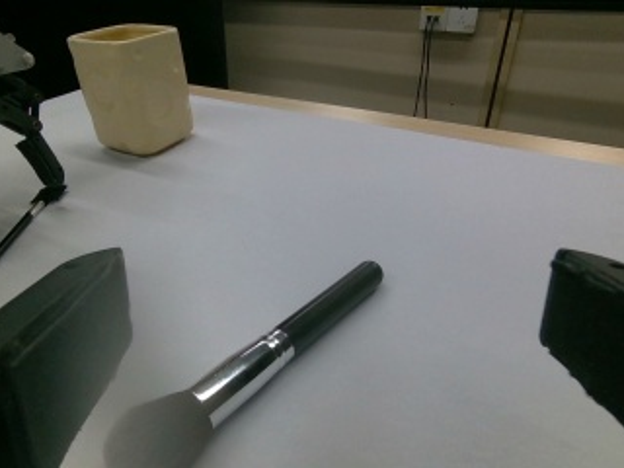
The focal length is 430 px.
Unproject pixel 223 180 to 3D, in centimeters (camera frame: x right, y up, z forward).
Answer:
(-7.8, 4.7, 36.9)

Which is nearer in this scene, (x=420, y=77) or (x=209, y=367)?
(x=209, y=367)

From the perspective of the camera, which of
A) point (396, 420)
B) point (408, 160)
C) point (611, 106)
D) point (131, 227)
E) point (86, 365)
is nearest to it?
point (86, 365)

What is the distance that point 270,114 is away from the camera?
0.509m

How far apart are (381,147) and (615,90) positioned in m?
1.214

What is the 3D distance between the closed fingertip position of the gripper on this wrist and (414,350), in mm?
123

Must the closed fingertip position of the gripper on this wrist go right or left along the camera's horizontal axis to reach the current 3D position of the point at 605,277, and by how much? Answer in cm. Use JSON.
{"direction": "right", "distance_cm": 5.0}

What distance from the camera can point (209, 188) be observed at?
0.359m

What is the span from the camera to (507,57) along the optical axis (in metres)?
1.322

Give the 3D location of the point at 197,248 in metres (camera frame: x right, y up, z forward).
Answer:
(-0.078, -0.010, 0.287)

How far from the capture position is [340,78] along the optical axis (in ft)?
5.134

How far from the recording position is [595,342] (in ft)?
0.269

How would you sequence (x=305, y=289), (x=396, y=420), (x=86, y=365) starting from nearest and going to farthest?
(x=86, y=365)
(x=396, y=420)
(x=305, y=289)

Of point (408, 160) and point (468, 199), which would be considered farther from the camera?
point (408, 160)

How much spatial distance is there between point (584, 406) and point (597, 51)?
1.382 metres

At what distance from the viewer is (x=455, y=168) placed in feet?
1.237

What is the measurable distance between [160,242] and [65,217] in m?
0.095

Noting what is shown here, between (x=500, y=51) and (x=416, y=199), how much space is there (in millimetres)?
1225

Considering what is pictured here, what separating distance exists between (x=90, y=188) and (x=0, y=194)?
7.9 centimetres

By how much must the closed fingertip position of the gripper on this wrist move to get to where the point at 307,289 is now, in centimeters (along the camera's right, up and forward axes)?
(-0.8, -2.7, 13.9)

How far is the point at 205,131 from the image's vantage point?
46.6 cm

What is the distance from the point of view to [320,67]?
1.574 meters

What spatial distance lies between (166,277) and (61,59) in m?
0.856

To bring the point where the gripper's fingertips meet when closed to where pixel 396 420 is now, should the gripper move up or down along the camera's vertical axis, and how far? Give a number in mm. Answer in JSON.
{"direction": "down", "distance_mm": 73}

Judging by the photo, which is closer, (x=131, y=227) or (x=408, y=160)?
(x=131, y=227)

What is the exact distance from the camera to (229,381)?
7.03 inches

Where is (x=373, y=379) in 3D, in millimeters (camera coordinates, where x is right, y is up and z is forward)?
(29, -68, 200)
